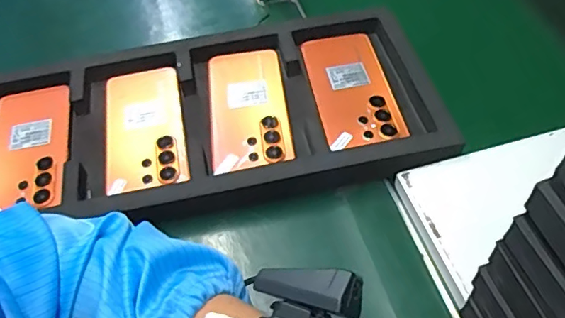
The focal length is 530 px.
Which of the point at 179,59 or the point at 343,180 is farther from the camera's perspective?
the point at 179,59

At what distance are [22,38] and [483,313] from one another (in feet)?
2.068

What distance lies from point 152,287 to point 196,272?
0.114 ft

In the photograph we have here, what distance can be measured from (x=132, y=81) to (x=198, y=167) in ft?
0.518

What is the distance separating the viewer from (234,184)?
464 mm

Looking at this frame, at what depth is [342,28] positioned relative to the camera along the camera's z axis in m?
0.594

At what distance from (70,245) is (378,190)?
0.876 feet

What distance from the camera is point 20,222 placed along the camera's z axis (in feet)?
1.203

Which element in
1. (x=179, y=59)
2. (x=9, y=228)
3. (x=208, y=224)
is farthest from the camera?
(x=179, y=59)

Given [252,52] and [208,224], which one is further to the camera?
[252,52]

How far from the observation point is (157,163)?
49.3cm

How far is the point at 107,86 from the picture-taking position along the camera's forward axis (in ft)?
1.854

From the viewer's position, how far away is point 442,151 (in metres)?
0.476

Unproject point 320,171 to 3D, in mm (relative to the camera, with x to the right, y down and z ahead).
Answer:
(33, 11, 468)

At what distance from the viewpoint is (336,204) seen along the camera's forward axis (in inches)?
19.04

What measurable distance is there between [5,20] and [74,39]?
124 millimetres

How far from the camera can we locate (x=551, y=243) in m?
0.275

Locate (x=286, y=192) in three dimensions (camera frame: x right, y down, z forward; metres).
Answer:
(0.004, 0.030, 0.475)

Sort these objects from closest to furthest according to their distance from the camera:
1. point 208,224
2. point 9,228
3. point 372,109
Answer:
1. point 9,228
2. point 208,224
3. point 372,109

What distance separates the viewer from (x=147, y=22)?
0.673m

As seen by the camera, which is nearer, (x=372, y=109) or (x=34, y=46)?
(x=372, y=109)

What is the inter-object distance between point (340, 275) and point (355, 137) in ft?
0.630

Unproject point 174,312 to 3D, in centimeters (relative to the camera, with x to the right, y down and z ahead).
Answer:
(-6.9, 9.7, 32.9)
